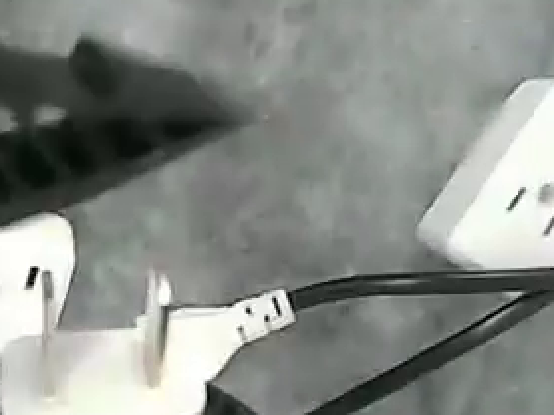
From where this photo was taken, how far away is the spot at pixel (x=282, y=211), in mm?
232

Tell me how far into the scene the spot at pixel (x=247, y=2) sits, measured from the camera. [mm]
220

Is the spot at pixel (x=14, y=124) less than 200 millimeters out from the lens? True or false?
True.

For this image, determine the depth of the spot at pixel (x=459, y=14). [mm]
237

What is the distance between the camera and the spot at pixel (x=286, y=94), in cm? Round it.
23

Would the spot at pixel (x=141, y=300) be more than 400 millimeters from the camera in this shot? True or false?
False.

